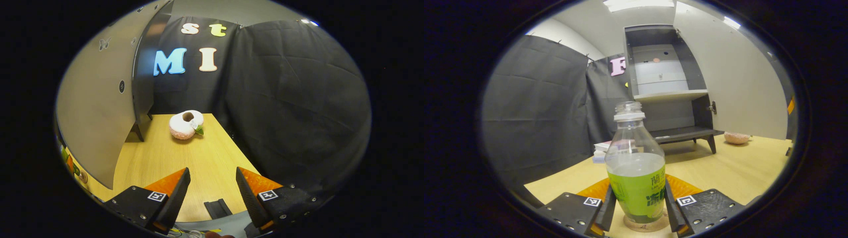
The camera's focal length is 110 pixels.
Operator: How far does the cabinet at (667,86) lie from the point of view of this shot, in cm?
Robot: 70.8 centimeters.
Operator: How far does the bottle at (636,171) lie from the point of view of this shot, in cm?
Robot: 7.9 centimeters.
Operator: How far does the spot at pixel (693,104) lie from the point of view of this shot, in cm?
Robot: 60.9 centimeters.
Operator: How far does the spot at pixel (601,104) lie from the point of view of this shot, in cm?
Robot: 107.9 centimeters.
Operator: How far does the spot at pixel (722,128) lie from the point of view of this shot, in cm?
Robot: 31.3 centimeters.
Operator: How far does the spot at pixel (562,97) lie from the point of view of this shot, in cm?
Robot: 83.3 centimeters.
